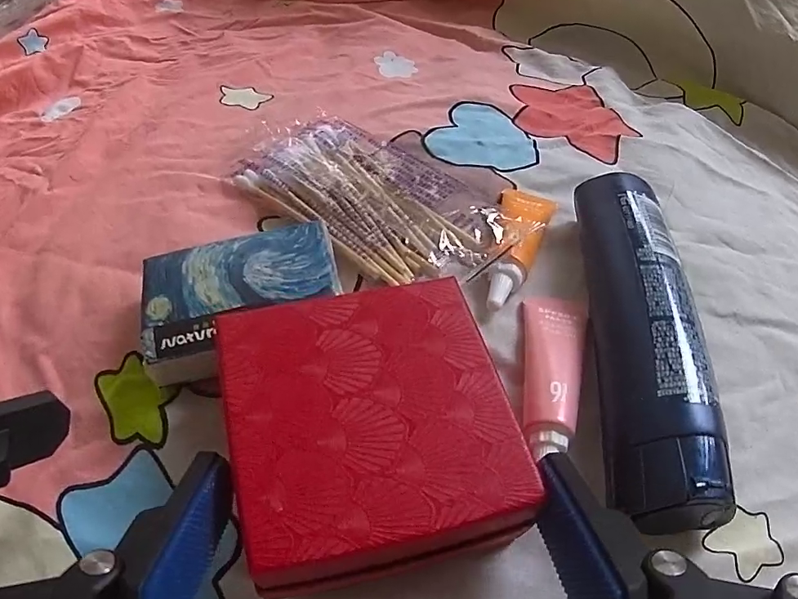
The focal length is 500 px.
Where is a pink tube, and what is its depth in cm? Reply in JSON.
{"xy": [553, 324], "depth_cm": 16.0}
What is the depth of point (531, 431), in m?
0.137
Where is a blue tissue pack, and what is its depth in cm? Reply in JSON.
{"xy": [277, 265], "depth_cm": 15.4}
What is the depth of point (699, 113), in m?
0.274
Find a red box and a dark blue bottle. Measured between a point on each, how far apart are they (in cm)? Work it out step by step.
Red box: at (376, 443), depth: about 10.6 cm
Dark blue bottle: at (662, 421), depth: about 11.8 cm
Difference across the image: about 7.6 cm
Depth difference = 11.8 - 10.6 = 1.2 cm
Total distance = sqrt(difference across the image^2 + depth difference^2) = sqrt(7.6^2 + 1.2^2) = 7.7 cm
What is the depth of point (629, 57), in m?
0.313
